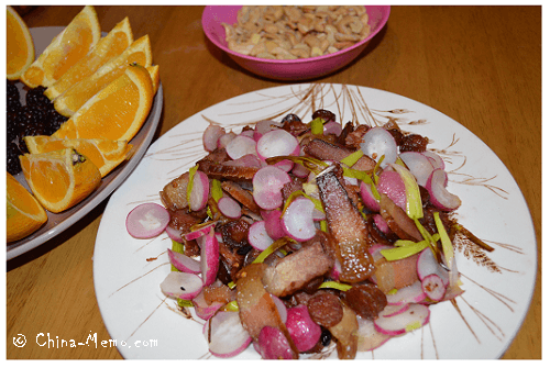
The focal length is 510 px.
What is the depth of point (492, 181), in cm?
30.9
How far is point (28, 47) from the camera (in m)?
0.441
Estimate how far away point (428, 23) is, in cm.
47.9
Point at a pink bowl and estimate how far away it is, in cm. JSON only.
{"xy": [286, 65], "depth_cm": 38.3}
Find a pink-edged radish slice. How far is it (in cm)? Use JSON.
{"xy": [404, 321], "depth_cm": 26.2}
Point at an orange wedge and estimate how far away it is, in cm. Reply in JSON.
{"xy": [85, 147], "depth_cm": 33.4}
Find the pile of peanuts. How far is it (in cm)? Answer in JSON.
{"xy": [296, 30], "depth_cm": 43.7}
